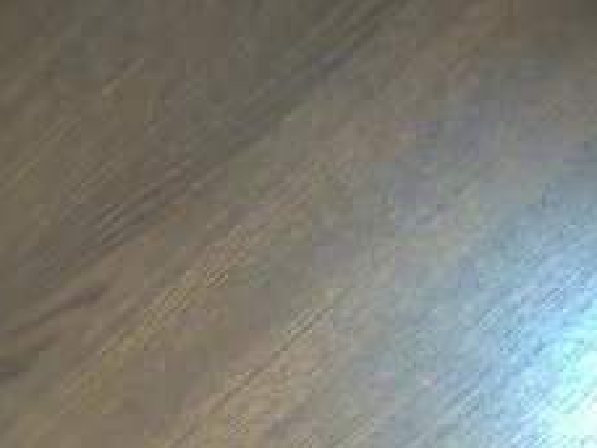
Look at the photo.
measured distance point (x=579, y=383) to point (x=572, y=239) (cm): 6.5
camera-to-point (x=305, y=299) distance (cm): 39.3
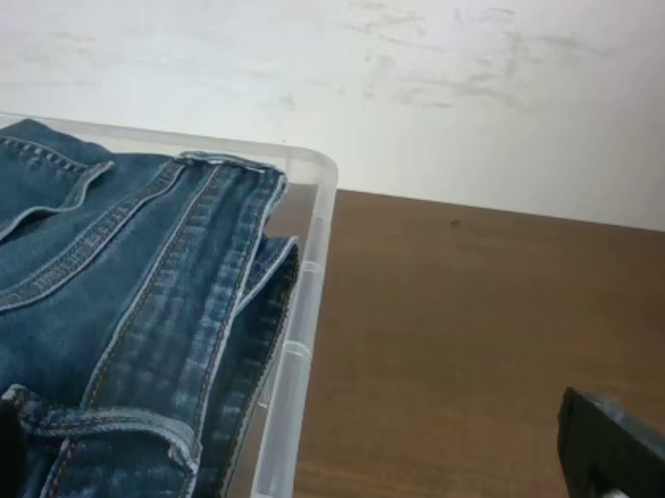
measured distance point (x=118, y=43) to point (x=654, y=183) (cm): 63.2
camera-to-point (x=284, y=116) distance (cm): 60.0
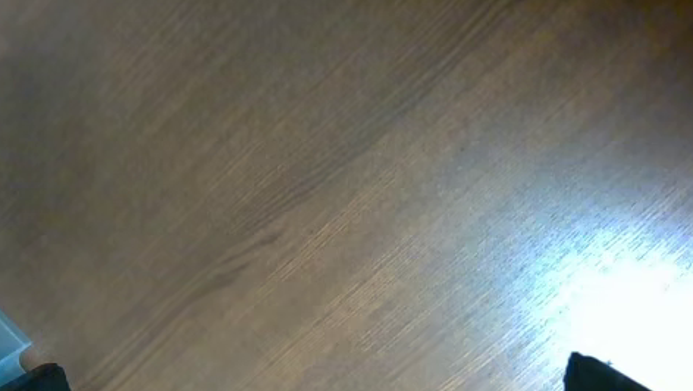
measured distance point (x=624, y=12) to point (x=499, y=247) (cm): 20.4
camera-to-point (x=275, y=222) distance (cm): 38.9
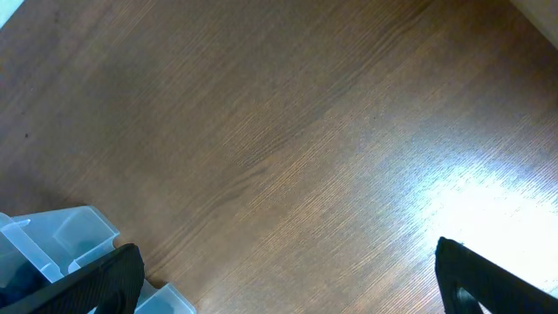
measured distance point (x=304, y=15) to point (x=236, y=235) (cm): 31.9
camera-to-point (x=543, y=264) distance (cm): 36.9
